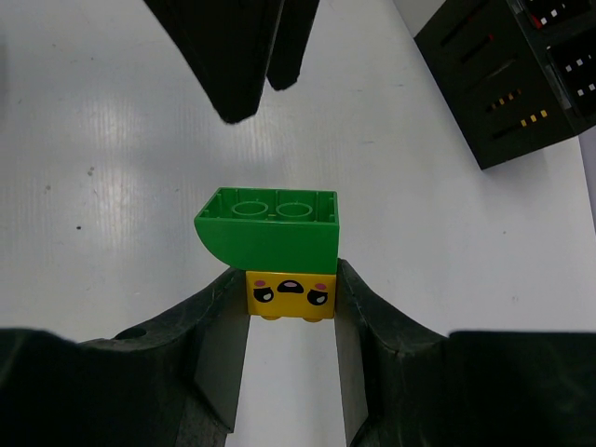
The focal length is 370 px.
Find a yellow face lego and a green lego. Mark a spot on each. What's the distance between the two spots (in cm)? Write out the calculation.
Yellow face lego: pixel (303, 295), depth: about 13.0 cm
Green lego: pixel (264, 230), depth: about 12.0 cm
Offset across the image: about 2.7 cm
Depth offset = 13.0 - 12.0 = 1.0 cm
Straight-line distance = sqrt(offset across the image^2 + depth offset^2) = sqrt(2.7^2 + 1.0^2) = 2.9 cm
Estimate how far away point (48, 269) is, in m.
0.340
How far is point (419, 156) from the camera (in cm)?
44.3
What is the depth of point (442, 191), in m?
0.444
